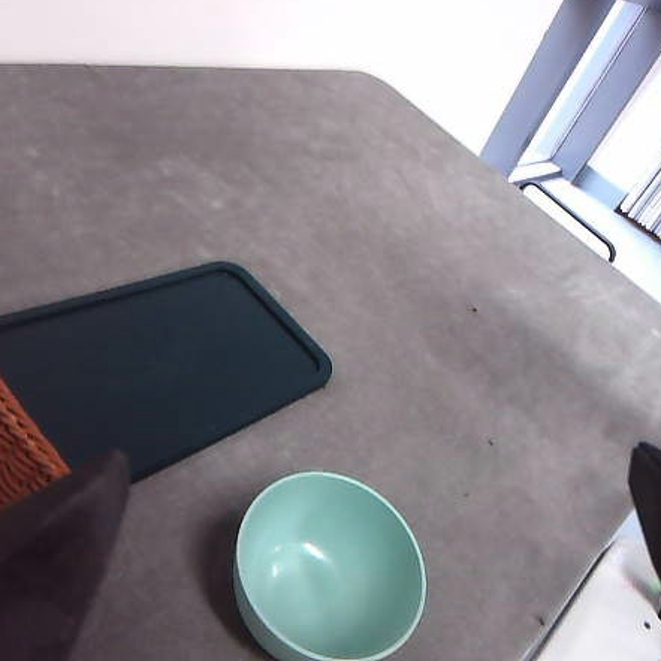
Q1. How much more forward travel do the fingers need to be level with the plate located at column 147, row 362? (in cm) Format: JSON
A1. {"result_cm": 37.3}

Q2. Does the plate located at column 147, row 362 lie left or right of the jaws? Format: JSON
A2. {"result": "left"}

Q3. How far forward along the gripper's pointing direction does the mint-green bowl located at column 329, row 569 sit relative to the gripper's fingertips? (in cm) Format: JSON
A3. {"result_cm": 25.9}

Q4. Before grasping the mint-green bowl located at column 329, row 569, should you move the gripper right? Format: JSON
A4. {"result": false}

